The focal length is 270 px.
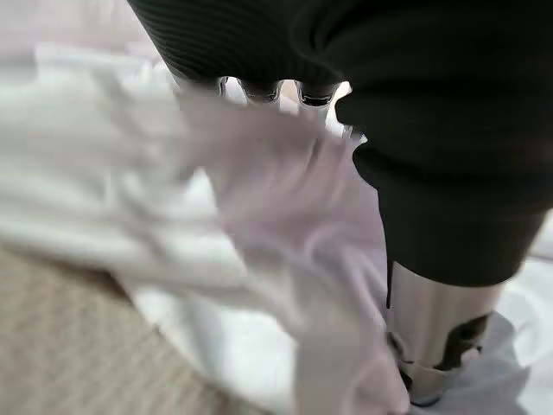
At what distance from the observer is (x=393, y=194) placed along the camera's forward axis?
5.1 centimetres

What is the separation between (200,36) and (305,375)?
0.088 meters

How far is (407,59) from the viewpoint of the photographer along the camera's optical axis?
0.124 ft

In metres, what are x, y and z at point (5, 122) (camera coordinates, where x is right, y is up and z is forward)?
(-0.095, 0.035, 0.092)

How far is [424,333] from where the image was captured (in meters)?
0.063

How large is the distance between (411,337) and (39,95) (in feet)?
0.486

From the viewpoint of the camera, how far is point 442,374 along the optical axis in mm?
69

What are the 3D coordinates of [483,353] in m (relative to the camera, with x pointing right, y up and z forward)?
(0.067, -0.043, 0.092)

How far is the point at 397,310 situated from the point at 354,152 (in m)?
0.039

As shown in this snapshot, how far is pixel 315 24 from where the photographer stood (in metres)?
0.043

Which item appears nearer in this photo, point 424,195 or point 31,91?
point 424,195

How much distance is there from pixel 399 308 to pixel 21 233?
0.094 m

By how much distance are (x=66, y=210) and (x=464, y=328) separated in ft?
0.353

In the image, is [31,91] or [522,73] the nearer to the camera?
[522,73]

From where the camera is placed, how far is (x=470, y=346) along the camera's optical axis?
0.204 feet

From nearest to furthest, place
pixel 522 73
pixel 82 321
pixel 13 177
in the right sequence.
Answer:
1. pixel 522 73
2. pixel 82 321
3. pixel 13 177

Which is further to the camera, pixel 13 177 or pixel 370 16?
pixel 13 177

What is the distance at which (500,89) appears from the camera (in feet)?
0.115

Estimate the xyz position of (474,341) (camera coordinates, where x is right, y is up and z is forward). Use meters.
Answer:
(0.043, -0.027, 0.061)

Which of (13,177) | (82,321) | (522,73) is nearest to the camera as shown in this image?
(522,73)

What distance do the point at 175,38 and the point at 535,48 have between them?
0.067 meters

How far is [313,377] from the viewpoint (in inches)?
2.95

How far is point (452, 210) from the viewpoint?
0.149 feet
